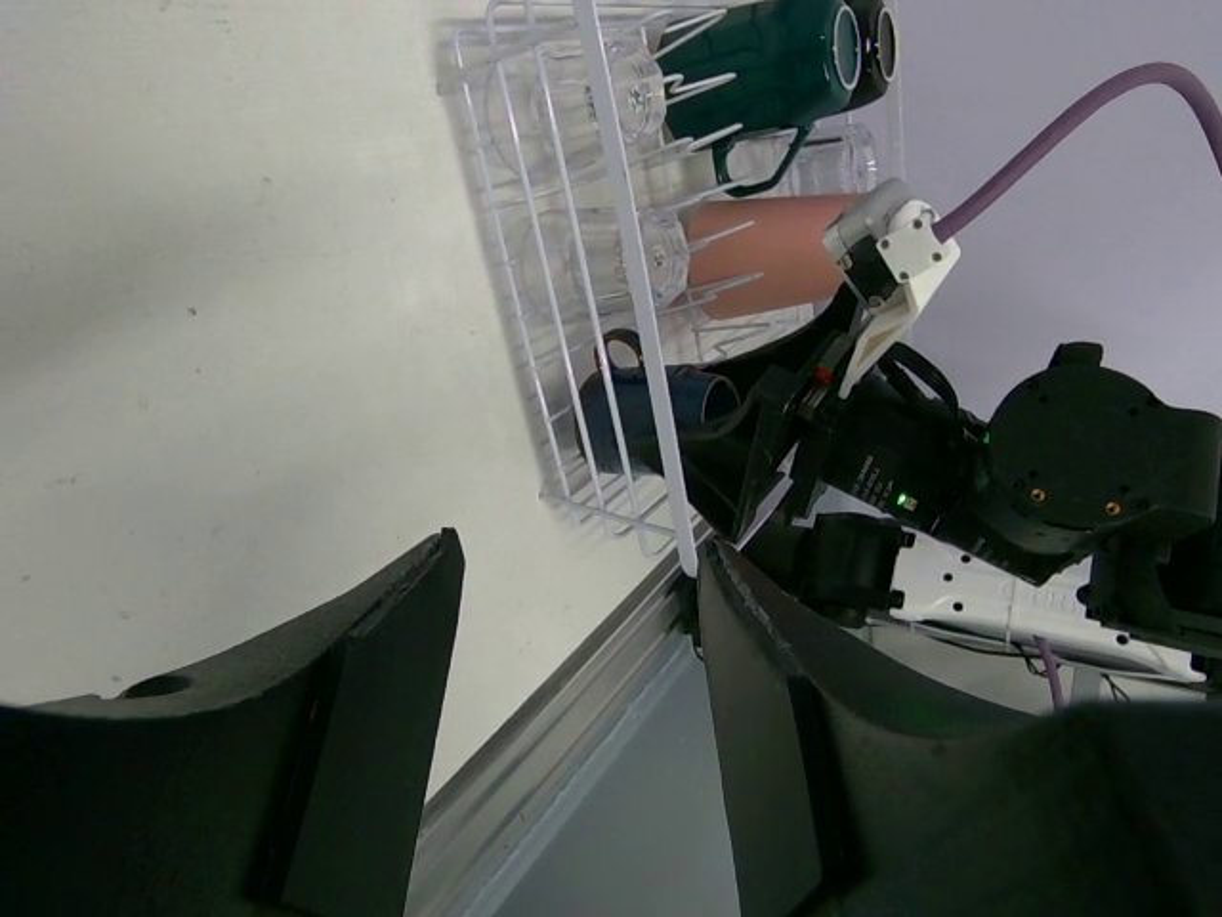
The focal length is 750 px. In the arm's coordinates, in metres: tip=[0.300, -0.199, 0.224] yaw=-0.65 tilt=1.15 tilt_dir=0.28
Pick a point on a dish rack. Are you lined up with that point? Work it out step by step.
Dish rack: at (558, 325)
Spot straight below the gripper: (134, 484)
Error right in the picture: about 0.189 m
Error up in the picture: about 0.075 m
Picture right, in the arm's axes = (cos(yaw), sin(yaw)) = (cos(-0.65), sin(-0.65)) = (0.796, -0.605)
Picture up, in the arm's axes = (-sin(yaw), cos(yaw)) = (0.605, 0.796)
Move = error right * picture right + error up * picture up = 0.189 * (0.796, -0.605) + 0.075 * (0.605, 0.796) = (0.196, -0.055) m
Goal = tip + move = (0.300, -0.199) + (0.196, -0.055) = (0.496, -0.254) m
Length of the move = sqrt(0.196^2 + (-0.055)^2) = 0.204 m
Lined up (within 0.02 m)? 0.204 >= 0.02, so no
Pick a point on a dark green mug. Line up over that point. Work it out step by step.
Dark green mug: at (791, 52)
Spot straight below the gripper: (134, 484)
Error right in the picture: about 0.309 m
Error up in the picture: about 0.243 m
Picture right, in the arm's axes = (cos(yaw), sin(yaw)) = (cos(-0.65), sin(-0.65)) = (0.796, -0.605)
Picture up, in the arm's axes = (-sin(yaw), cos(yaw)) = (0.605, 0.796)
Move = error right * picture right + error up * picture up = 0.309 * (0.796, -0.605) + 0.243 * (0.605, 0.796) = (0.393, 0.006) m
Goal = tip + move = (0.300, -0.199) + (0.393, 0.006) = (0.693, -0.193) m
Length of the move = sqrt(0.393^2 + 0.006^2) = 0.393 m
Lined up before the move (within 0.02 m)? 0.393 >= 0.02, so no
